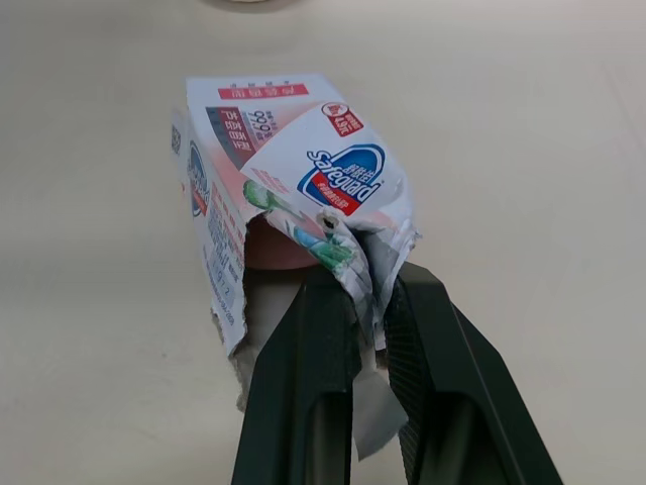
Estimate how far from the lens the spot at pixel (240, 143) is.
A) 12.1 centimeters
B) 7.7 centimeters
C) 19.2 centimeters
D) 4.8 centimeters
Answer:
A
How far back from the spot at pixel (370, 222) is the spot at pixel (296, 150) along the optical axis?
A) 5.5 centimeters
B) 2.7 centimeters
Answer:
B
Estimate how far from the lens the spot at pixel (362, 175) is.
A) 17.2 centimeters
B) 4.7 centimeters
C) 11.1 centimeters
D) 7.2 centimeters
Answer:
C
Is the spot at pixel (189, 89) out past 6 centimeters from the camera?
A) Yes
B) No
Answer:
A
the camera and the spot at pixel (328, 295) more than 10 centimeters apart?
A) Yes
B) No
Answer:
B
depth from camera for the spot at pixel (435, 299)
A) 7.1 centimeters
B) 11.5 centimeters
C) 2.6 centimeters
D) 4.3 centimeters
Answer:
A
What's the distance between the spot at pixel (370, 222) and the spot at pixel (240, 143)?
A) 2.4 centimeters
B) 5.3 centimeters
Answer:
B
